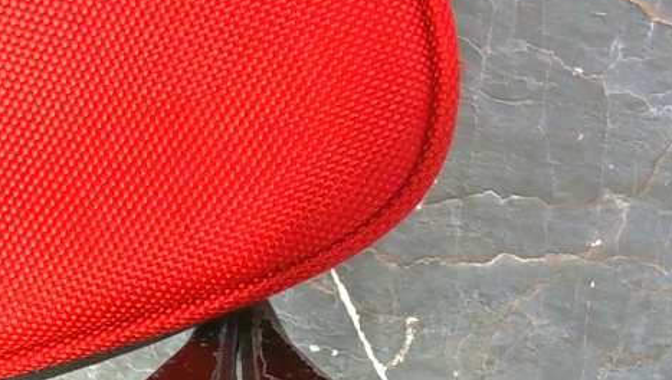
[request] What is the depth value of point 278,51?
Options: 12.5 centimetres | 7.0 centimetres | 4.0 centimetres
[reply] 12.5 centimetres
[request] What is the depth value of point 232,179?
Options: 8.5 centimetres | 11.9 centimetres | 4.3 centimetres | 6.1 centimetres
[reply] 11.9 centimetres
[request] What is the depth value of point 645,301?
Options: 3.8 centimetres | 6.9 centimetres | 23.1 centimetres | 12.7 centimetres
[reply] 23.1 centimetres
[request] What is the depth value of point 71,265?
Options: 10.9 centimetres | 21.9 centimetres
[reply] 10.9 centimetres
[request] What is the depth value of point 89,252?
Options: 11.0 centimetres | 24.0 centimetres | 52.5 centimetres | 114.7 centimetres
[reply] 11.0 centimetres
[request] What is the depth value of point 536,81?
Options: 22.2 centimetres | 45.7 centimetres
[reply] 22.2 centimetres
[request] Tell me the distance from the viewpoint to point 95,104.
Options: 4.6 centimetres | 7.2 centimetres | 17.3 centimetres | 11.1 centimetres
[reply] 11.1 centimetres
